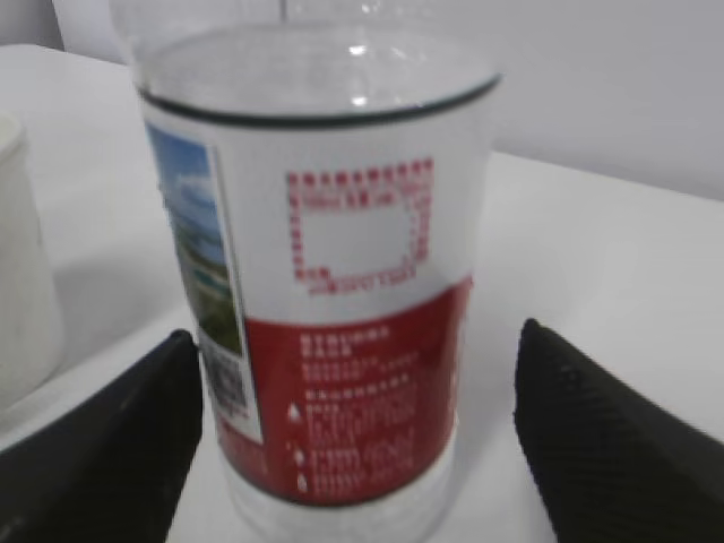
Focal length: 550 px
- What distance is the point at (661, 140) from the camera at (centimeters)? Reply in plain English.
- Depth: 35.5 centimetres.
- Tell me the distance between the camera and the point at (704, 416). (in centimeters) Reply in plain English.
- Maybe 18.9 centimetres.
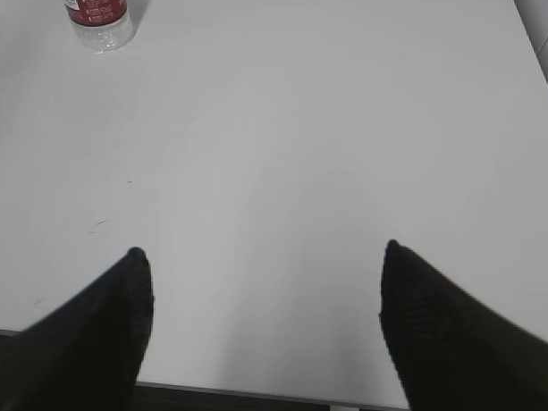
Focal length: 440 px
- What distance is the point at (46, 245) from the camera at (centimeters)? Reply in plain English.
- Depth: 36.8 centimetres.
- Tell me the distance between the camera and the point at (378, 72). (in centimeters) Reply in plain English.
- Maybe 50.6 centimetres.
